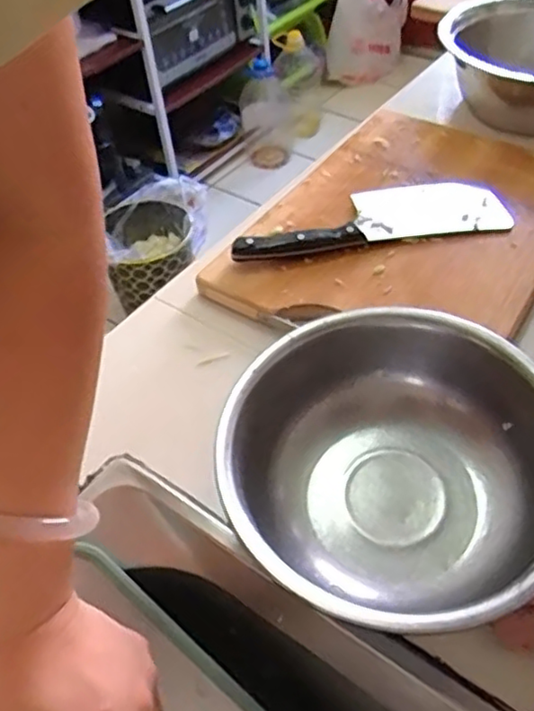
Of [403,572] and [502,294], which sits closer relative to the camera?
[403,572]

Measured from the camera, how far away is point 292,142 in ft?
7.316

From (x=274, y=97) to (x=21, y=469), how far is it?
6.347 feet

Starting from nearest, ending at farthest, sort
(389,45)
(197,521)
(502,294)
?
(197,521) → (502,294) → (389,45)

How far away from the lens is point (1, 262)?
12.32 inches

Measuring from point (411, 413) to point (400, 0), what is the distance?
253.5 cm

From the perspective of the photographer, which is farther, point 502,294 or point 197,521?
point 502,294

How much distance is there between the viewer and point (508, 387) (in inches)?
17.78

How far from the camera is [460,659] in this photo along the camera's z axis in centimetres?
40.4

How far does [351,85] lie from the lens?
228.2cm

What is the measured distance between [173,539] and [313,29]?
2.406m

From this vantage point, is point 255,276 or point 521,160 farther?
point 521,160

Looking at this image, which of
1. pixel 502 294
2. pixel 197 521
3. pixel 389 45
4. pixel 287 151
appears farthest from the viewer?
pixel 389 45

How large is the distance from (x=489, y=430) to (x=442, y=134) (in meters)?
0.437

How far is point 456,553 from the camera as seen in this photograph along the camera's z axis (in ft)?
1.427

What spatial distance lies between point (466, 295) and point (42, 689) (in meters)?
0.433

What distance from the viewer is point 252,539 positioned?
1.227ft

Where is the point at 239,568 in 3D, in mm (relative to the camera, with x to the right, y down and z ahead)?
(-17, 141, 443)

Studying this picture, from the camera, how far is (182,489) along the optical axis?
1.570 ft

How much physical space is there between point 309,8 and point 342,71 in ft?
1.201

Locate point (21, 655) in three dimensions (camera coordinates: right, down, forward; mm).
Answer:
(-117, 143, 331)

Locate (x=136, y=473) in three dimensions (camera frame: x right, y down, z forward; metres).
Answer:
(-0.095, 0.086, 0.488)

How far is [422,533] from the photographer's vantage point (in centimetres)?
44.9
